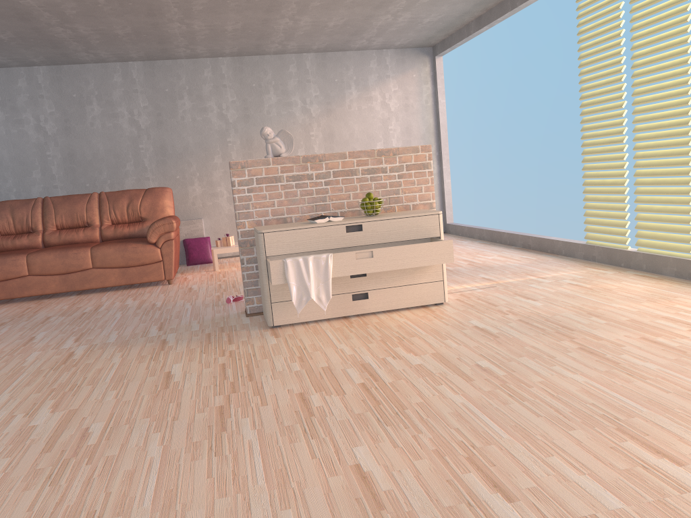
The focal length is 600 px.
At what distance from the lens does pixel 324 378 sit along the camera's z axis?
8.80 feet

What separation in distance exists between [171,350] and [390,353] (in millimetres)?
1285

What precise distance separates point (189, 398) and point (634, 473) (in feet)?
5.69

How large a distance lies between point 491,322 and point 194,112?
5.26 m

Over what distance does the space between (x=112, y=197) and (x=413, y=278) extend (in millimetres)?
3931

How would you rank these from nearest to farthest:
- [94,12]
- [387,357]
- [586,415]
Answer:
[586,415] < [387,357] < [94,12]

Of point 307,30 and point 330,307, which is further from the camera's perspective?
point 307,30

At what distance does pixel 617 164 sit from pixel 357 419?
344 cm

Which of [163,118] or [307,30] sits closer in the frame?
[307,30]

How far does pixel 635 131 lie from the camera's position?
14.3ft

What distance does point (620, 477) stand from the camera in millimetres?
1647

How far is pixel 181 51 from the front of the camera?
6.84 m

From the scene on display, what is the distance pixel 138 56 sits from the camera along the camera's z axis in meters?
6.92

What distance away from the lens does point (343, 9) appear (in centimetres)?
574

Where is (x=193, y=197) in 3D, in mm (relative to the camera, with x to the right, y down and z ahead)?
(-1897, -770, 7458)

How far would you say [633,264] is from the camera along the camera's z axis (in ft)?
14.8

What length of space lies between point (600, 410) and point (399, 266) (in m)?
1.67

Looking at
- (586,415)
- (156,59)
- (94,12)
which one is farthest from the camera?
(156,59)

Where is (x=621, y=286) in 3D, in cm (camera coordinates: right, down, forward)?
(183, 19, 397)

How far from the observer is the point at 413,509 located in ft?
5.19

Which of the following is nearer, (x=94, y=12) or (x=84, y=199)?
(x=94, y=12)

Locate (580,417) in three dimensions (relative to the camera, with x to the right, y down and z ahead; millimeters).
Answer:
(805, 542, 2048)

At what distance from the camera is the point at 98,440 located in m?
2.22
